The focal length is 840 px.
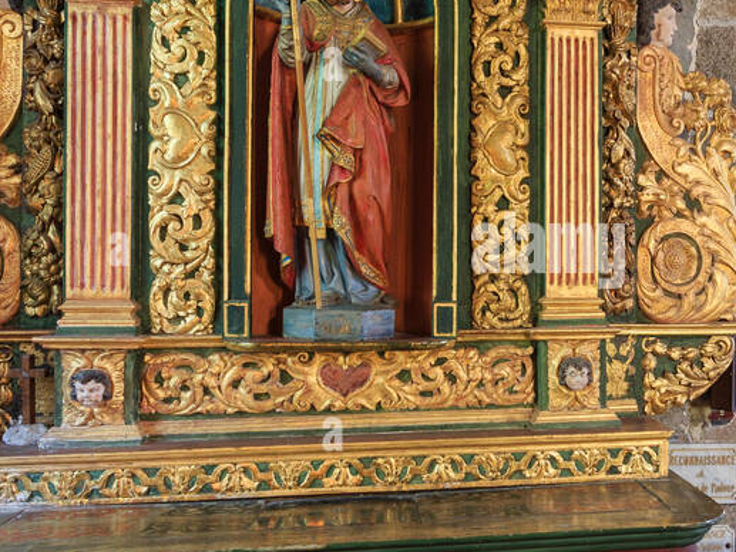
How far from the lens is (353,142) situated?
2711 mm

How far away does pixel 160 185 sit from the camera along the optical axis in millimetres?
2702

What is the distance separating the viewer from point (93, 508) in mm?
2500

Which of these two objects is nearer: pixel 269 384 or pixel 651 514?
pixel 651 514

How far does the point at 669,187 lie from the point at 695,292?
35cm

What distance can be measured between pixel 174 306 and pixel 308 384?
17.9 inches

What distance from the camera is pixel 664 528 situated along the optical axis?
2.05 metres

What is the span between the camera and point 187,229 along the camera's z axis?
106 inches

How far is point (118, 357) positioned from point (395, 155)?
1049mm

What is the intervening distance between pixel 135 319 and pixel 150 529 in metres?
0.64

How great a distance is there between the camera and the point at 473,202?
2685 millimetres

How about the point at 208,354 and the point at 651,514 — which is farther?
the point at 208,354

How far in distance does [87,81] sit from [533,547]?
182 cm

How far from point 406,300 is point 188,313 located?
26.6 inches

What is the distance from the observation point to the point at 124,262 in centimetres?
265

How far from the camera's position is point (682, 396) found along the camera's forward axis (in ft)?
8.54

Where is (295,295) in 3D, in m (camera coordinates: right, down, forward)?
(-0.20, 0.07, 2.76)

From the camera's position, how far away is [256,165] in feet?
9.16

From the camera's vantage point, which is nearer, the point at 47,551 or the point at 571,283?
the point at 47,551

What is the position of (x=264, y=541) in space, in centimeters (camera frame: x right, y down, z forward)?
(-24, 66, 215)

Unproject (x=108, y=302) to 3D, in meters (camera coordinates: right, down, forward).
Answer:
(-0.71, 0.08, 2.63)
